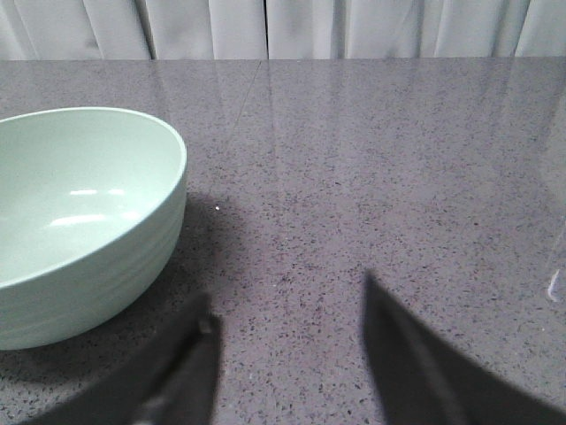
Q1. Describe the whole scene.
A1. A speckled grey-purple surface fills most of the view, with a pale mint bowl cut off by the left edge. White panels with vertical seams run along the back. Two blurry dark gripper tips show at the bottom, and a faint see-through shape with a bright glint is at the right edge.

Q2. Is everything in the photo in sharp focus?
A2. No, the dark gripper tips at the bottom are very blurry, while the speckled surface is fairly clear.

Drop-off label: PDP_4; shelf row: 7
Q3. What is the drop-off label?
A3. The drop-off label is PDP_4.

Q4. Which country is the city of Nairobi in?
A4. Nairobi is in Kenya.

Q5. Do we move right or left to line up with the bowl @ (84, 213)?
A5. left

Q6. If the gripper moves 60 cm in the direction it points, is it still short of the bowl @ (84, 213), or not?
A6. No.

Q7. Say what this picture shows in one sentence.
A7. A pale green bowl sits at the left on a dark speckled surface, with blurry dark gripper tips at the bottom edge.

